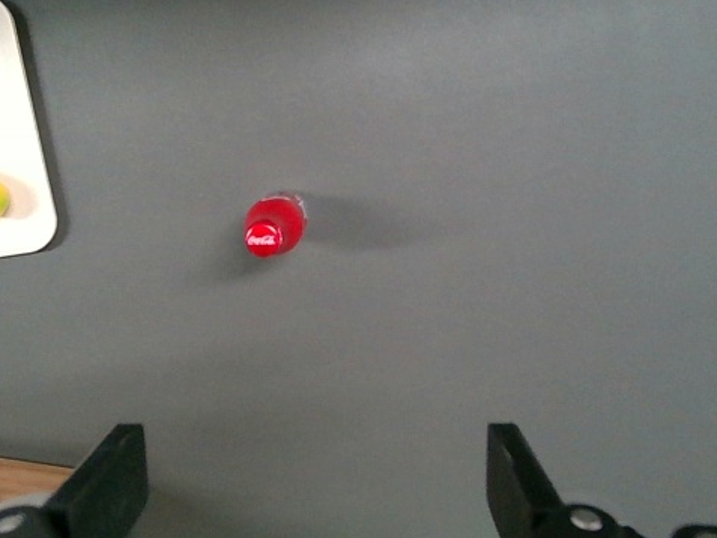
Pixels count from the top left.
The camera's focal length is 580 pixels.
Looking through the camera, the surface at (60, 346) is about 63.0 centimeters away.
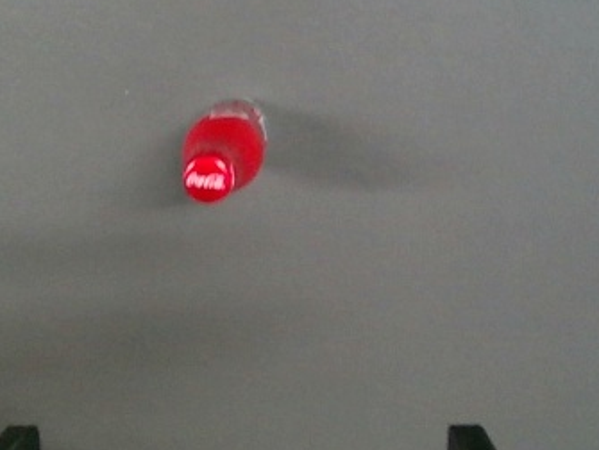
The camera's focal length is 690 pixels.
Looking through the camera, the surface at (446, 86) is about 53.4 centimeters away.
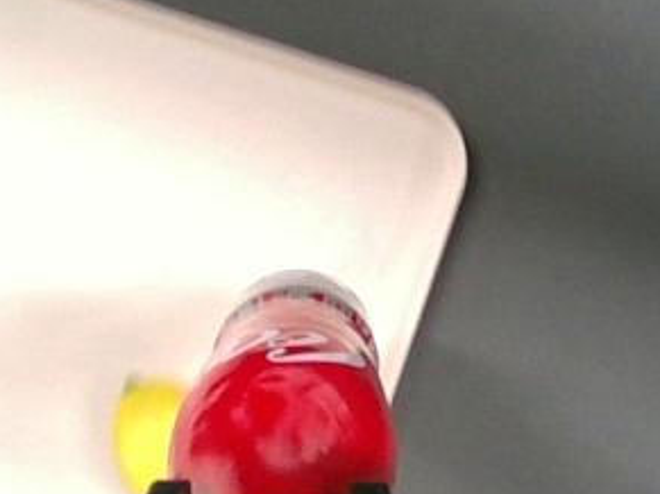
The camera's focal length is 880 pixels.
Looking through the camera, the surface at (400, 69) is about 41.6 centimeters away.
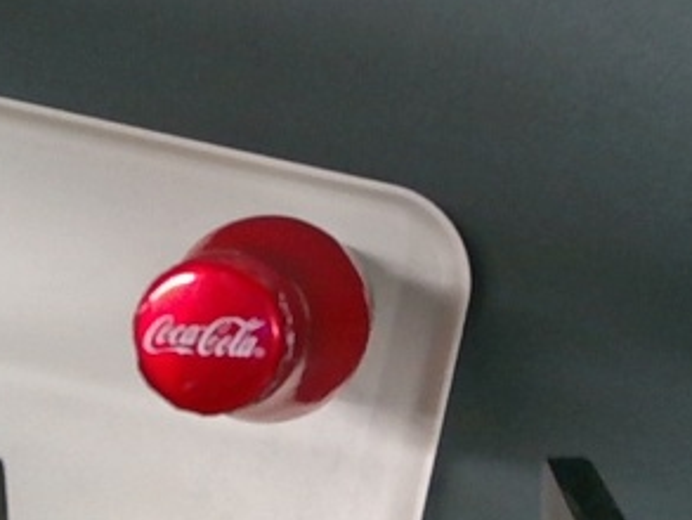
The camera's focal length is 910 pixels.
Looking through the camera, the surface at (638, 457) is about 33.4 centimeters away.
